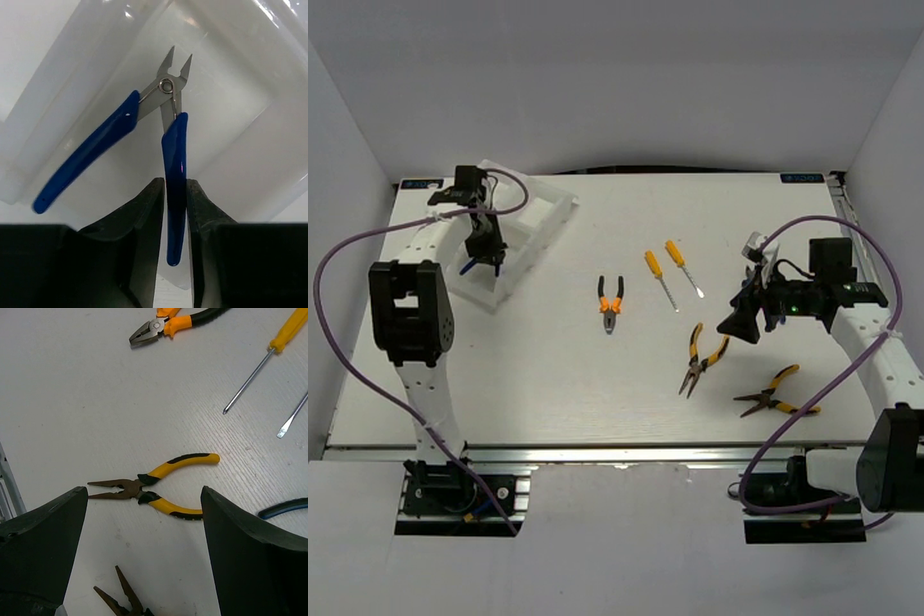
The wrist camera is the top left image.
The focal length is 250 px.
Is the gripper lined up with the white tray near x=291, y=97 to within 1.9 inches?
no
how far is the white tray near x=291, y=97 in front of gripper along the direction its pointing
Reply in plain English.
Along where the gripper points, the separation between its tips and the white tray near x=291, y=97 is 2.8 inches.
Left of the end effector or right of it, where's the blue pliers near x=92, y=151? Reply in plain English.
Horizontally, the blue pliers near x=92, y=151 is offset from the gripper to the left.
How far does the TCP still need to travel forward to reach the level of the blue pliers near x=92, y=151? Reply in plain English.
The axial distance from the jaws to the blue pliers near x=92, y=151 is 0.5 inches.
